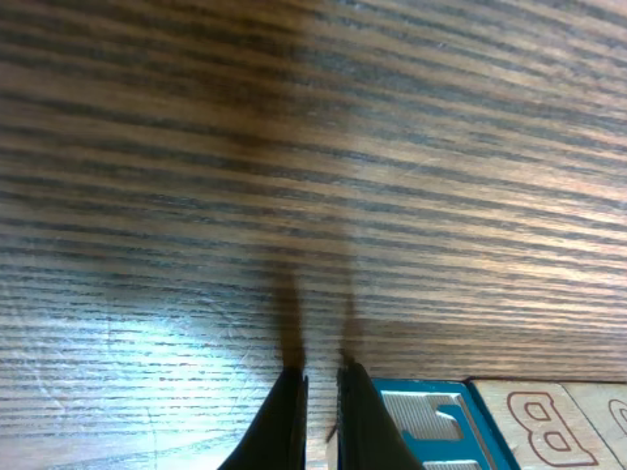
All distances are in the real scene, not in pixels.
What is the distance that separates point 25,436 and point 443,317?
9.4 cm

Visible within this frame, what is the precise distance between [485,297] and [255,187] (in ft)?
0.184

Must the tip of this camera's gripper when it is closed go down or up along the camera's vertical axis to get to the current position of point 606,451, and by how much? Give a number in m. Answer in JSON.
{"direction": "down", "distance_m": 0.018}

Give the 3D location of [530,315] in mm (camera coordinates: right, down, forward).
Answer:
(50, 19, 97)

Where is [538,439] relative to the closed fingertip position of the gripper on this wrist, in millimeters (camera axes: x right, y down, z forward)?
(53, 14, 3)

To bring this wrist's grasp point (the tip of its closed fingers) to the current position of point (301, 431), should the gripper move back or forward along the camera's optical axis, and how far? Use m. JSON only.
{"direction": "back", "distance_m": 0.020}

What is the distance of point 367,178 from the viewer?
0.068 m

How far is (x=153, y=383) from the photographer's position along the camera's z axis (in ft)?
0.289

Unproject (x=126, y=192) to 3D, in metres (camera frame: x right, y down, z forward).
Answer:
(-0.028, -0.006, 0.062)

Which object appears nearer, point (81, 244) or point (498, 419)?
point (81, 244)

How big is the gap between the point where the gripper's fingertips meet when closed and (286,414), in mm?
25

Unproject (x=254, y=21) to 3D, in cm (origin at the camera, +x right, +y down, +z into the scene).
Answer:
(-0.7, -2.6, 5.2)

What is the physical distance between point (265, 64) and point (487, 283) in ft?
0.206

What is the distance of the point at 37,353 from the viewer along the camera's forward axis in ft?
0.255

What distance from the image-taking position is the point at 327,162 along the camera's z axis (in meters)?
0.065

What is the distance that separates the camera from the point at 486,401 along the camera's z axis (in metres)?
0.103

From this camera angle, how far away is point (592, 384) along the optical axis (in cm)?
12.0

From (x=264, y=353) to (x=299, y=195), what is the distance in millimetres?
38

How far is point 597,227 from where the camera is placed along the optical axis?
8.4 cm

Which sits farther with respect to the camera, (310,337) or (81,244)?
(310,337)

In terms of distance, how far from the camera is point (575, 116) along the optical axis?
69 mm

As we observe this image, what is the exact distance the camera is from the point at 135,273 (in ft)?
0.234

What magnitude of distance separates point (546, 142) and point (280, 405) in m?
0.064

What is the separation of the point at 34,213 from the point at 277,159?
36 mm
